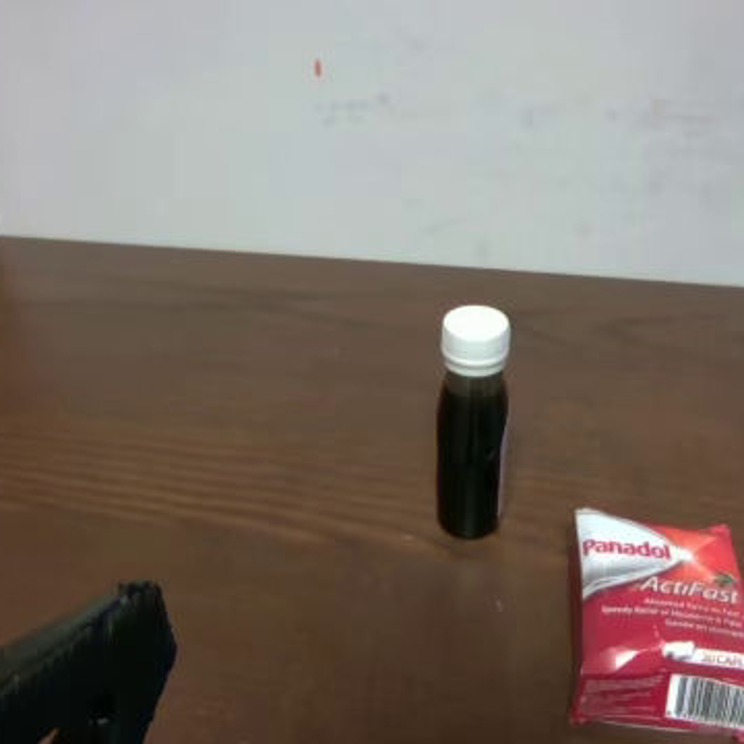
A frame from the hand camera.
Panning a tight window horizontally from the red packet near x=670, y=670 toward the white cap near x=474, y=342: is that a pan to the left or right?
left
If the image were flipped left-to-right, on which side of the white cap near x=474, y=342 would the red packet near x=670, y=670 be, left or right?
left
